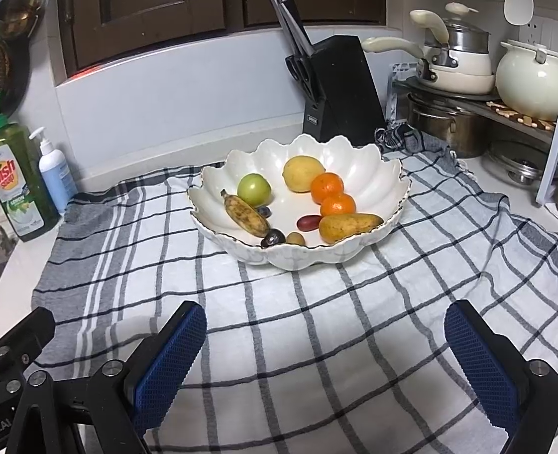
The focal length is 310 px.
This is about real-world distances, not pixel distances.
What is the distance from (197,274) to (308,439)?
0.232 m

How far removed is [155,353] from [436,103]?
2.011 feet

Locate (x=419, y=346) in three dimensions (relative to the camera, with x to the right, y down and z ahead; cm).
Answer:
(12.6, 11.2, 24.7)

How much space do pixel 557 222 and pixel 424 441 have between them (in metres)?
0.416

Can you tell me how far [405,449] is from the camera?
6.88 inches

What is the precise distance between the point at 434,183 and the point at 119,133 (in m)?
0.612

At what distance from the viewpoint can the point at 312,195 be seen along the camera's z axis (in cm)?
43.4

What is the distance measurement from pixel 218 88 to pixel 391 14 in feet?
1.547

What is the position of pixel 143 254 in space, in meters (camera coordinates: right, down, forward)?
(-0.195, 0.040, 0.409)

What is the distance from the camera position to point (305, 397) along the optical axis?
22.9 cm

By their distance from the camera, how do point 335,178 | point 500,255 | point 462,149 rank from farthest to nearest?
point 462,149 → point 335,178 → point 500,255

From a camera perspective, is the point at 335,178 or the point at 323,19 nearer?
the point at 335,178

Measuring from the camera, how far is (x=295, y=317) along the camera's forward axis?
301 mm

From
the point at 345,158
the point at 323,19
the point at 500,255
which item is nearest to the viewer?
the point at 500,255

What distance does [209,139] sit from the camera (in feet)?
2.011

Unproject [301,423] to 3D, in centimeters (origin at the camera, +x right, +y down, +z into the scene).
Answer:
(1.3, 15.7, 21.0)

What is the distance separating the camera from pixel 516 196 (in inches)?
16.44

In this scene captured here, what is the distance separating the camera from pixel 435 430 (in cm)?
18.0

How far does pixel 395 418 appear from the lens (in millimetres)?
198

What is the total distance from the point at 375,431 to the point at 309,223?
257 millimetres

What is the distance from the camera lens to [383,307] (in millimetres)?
292

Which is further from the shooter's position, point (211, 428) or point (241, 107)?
point (241, 107)
